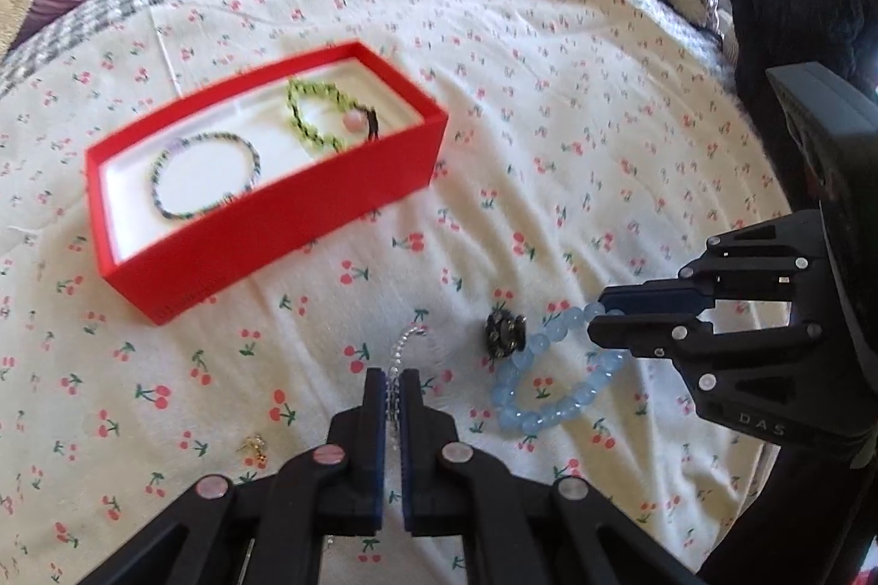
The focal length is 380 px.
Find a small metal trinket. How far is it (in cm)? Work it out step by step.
Location: (505, 330)
Endpoints: (506, 309), (506, 357)
Size in pixels = 357 - 309 = 48 px
Real size ~ 2.4 cm
Distance = focal length * real size / size in pixels = 380 * 2.4 / 48 = 19.0 cm
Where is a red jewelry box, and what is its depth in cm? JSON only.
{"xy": [194, 262], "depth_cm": 14.7}
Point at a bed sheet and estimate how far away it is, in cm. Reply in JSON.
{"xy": [594, 155], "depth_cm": 24.7}
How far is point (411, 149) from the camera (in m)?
0.179
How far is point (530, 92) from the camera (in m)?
0.271
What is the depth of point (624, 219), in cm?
22.6
